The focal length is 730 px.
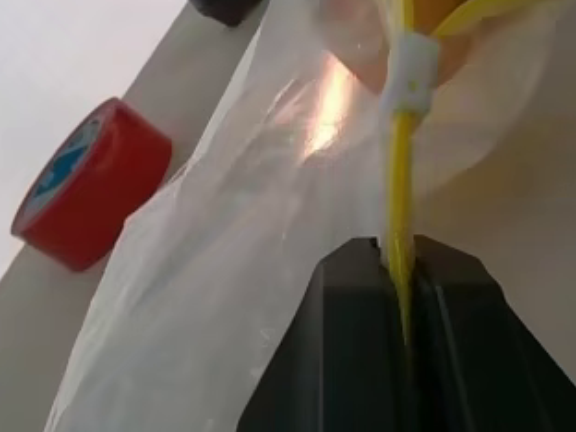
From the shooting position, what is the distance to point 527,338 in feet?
0.236

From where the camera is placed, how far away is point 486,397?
66mm

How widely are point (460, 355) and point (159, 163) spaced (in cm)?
42.6

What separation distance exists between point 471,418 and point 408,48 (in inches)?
2.47

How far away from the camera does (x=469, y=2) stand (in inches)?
4.68

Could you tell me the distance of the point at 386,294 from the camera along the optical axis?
7.9cm

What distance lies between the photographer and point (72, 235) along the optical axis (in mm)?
473

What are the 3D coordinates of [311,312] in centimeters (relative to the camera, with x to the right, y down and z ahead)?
(0.2, 1.0, 7.7)

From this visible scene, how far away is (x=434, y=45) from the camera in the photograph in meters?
0.110

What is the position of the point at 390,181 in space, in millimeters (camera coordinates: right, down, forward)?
(14, -5, 98)

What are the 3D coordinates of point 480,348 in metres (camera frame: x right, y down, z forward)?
(0.019, 0.013, 0.070)

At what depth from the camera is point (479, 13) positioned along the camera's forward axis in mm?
120

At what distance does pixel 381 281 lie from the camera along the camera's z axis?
0.081 meters

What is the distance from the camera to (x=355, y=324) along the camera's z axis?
2.91 inches
